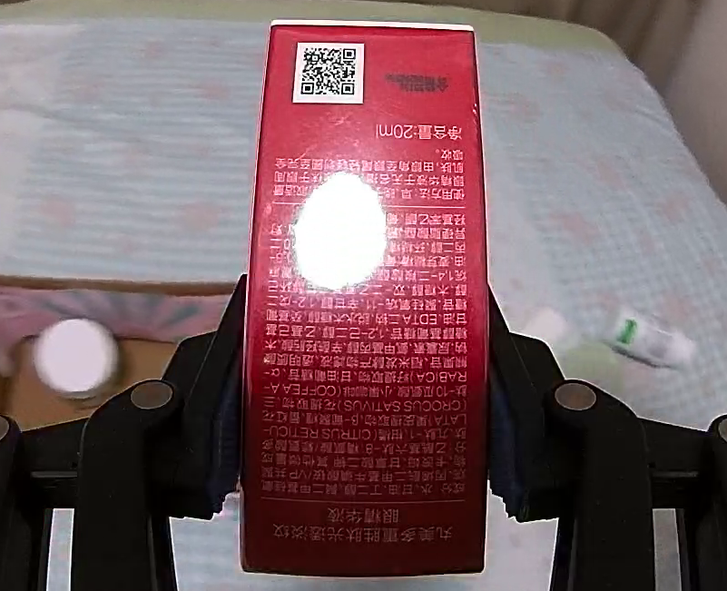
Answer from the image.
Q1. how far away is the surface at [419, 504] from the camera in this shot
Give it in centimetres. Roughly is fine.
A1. 10

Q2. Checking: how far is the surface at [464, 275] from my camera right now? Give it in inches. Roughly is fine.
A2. 4

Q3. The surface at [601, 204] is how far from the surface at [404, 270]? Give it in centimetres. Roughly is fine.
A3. 67

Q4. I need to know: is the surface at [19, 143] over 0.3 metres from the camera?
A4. yes

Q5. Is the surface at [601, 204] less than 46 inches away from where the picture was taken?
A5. yes

